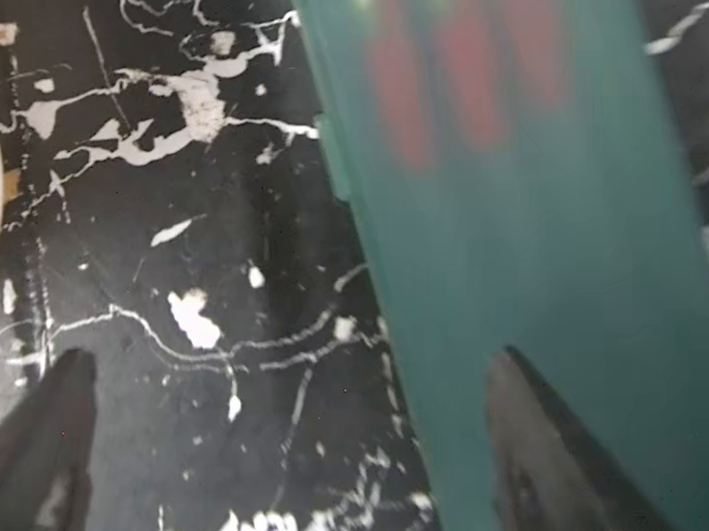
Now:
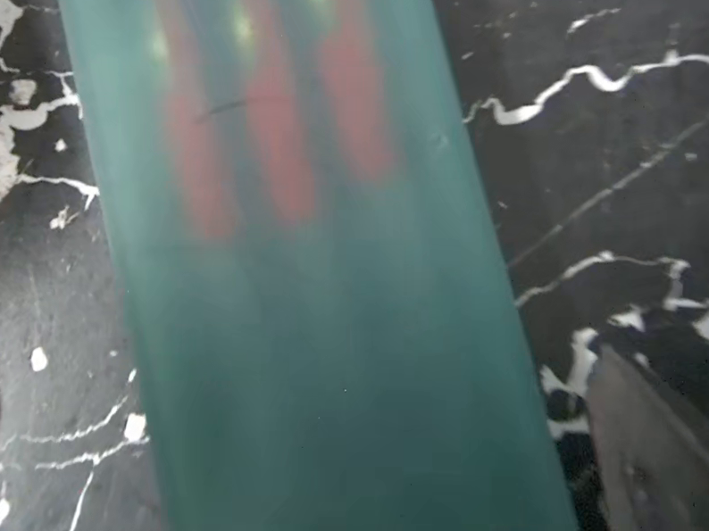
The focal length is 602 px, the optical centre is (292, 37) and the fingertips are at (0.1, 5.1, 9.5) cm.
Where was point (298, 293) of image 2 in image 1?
[503, 202]
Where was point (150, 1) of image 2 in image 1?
out of view
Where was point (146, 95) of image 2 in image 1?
[356, 39]
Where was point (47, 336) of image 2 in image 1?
[262, 257]
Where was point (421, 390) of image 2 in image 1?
[611, 273]
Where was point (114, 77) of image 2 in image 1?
[334, 23]
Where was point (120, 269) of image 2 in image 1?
[349, 188]
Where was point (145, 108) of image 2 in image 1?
[357, 49]
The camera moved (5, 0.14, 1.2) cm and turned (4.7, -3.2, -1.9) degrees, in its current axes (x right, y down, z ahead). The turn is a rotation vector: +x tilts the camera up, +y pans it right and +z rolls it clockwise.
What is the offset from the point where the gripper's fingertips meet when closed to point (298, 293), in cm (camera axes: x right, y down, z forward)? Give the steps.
Match in image 1: (503, 202)
Lens distortion: small
With the camera's turn undone = (503, 202) rotated by (-4.7, 3.2, 1.9) degrees = (541, 269)
Parallax in x = 541 - 298 = 243 px
Pixels from centre = 541 - 292 = 249 px
Depth = (focal length * move right - pixels from centre * move ahead) / parallax = (602 * 5 - 249 * 1.2) / 243 = (3010 - 298.8) / 243 = 2711.2 / 243 = 11.2 cm
Right of the camera: about 0.1 cm
Down from the camera: about 4.5 cm
Offset = (right, down, depth) - fingertips = (0.1, 4.5, 11.2) - (0.1, 5.1, 9.5) = (0.0, -0.6, 1.7) cm
Is that point where the fingertips would close? no
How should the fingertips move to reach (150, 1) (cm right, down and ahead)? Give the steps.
Match in image 1: out of view, so can't triangulate
Depth by eye: about 11.1 cm
Right of the camera = (x - centre x) * depth / focal length = (150 - 292) * 11.1 / 602 = -2.6 cm
Down from the camera = (y - centre y) * depth / focal length = (1 - 37) * 11.1 / 602 = -0.7 cm
Offset = (right, down, depth) - fingertips = (-2.6, -0.7, 11.1) - (0.1, 5.1, 9.5) = (-2.7, -5.8, 1.6) cm
Is that point where the fingertips would close? no
